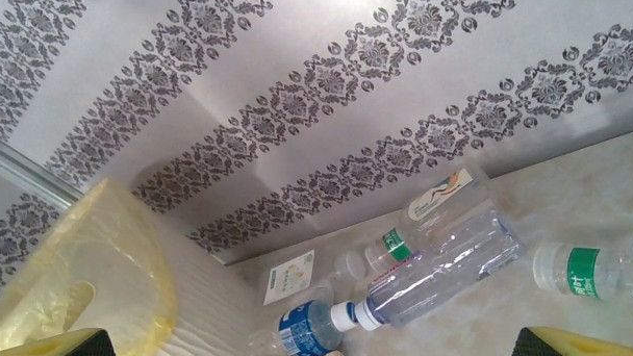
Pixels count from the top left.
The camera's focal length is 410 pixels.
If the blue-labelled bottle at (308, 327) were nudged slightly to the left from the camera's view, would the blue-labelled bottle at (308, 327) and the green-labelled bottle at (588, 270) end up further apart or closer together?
further apart

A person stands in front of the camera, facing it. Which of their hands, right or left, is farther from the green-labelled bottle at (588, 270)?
right

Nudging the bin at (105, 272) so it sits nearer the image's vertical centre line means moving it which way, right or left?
right

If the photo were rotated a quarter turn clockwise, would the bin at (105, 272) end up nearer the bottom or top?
top

